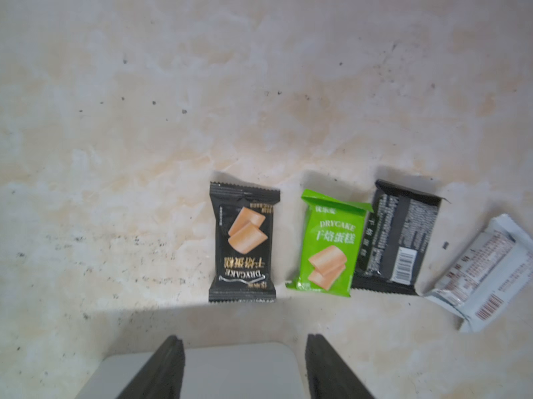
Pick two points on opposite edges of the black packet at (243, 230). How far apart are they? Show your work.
Real size: about 8.5 cm
Opposite edges: (243, 301), (244, 186)
Size in pixels = sqrt((244 - 243)^2 + (301 - 186)^2) = 115 px
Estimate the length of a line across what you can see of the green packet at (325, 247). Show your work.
Real size: about 6.8 cm
Opposite edges: (316, 291), (337, 200)
Size in pixels = sqrt((337 - 316)^2 + (291 - 200)^2) = 93 px
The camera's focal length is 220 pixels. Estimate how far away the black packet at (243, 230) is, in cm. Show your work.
Distance = focal length * real size / size in pixels = 220 * 8.5 / 115 = 16.3 cm
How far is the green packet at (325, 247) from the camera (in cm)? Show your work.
Distance = focal length * real size / size in pixels = 220 * 6.8 / 93 = 16.1 cm
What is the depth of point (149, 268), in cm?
18.9
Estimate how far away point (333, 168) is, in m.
0.17
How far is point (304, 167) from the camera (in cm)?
17.4
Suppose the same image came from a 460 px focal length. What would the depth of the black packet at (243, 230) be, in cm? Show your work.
Distance = focal length * real size / size in pixels = 460 * 8.5 / 115 = 34.0 cm
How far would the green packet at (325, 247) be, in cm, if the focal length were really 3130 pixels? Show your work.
Distance = focal length * real size / size in pixels = 3130 * 6.8 / 93 = 228.9 cm
